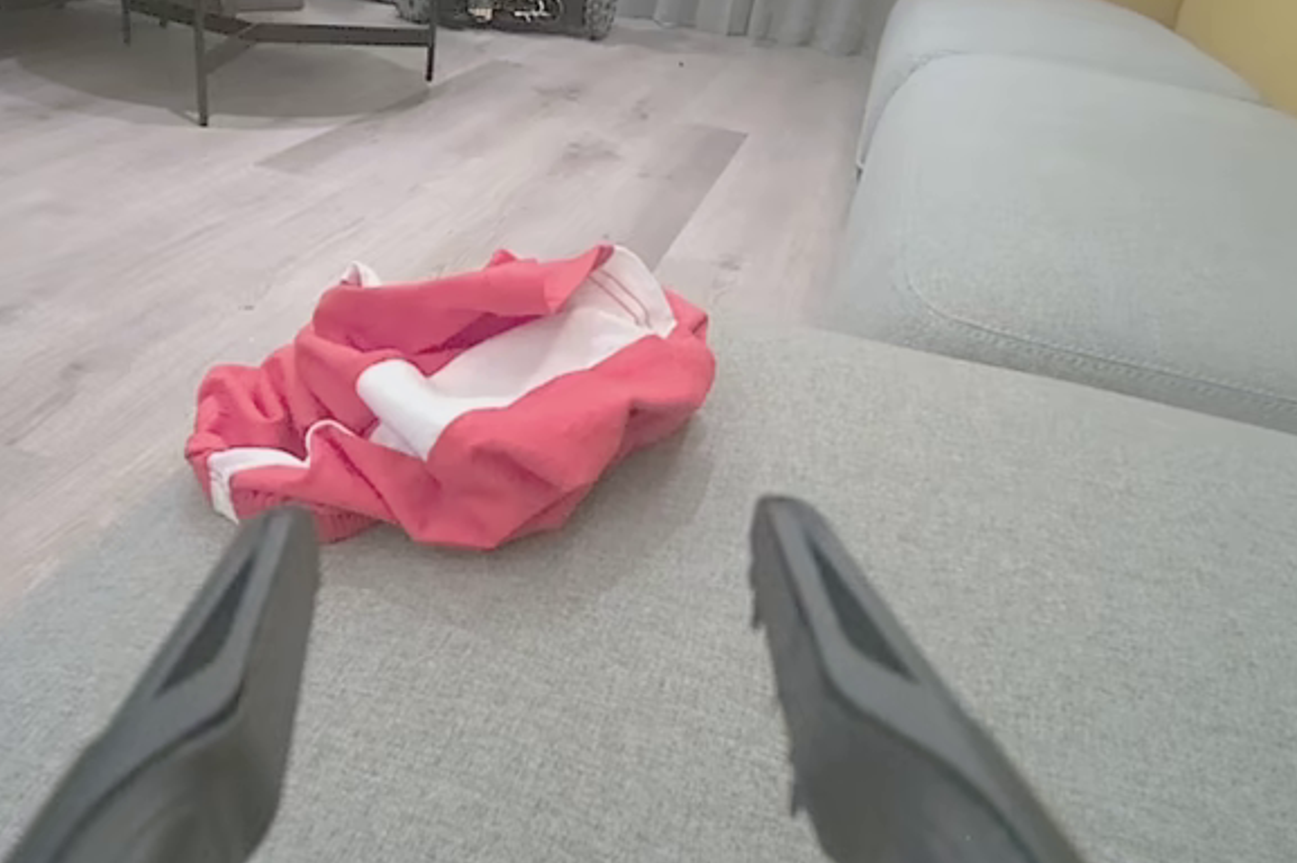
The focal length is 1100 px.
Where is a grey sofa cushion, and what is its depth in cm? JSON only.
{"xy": [1120, 239], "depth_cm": 78.2}
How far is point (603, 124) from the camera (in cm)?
240.6
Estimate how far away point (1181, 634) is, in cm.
34.1
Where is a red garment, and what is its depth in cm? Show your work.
Pixel: (461, 389)
Endpoints: (192, 436), (714, 373)
Apparent size = sqrt((714 - 192)^2 + (436 - 373)^2) = 526 px
Actual size ≈ 18.8 cm
Distance = focal length * actual size / apparent size = 1100 * 18.8 / 526 = 39.3 cm
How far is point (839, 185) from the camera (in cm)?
220.1
